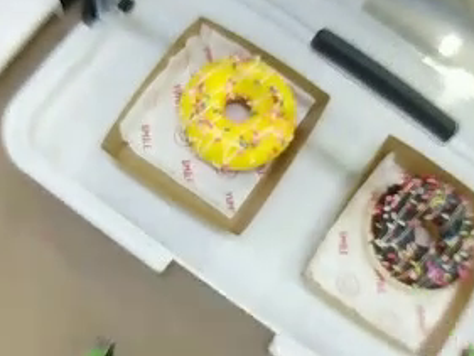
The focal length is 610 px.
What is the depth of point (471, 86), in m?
0.332
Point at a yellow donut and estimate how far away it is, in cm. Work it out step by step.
Location: (228, 144)
Opposite edges: (179, 113), (296, 113)
Span in pixels = 296 - 179 = 117 px
True span ≈ 9.2 cm
Distance = focal length * true span / span in pixels = 610 * 9.2 / 117 = 48.0 cm
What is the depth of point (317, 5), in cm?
32.5
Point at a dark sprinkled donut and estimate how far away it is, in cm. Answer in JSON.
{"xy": [427, 240], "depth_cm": 47.6}
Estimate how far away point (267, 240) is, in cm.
48.5
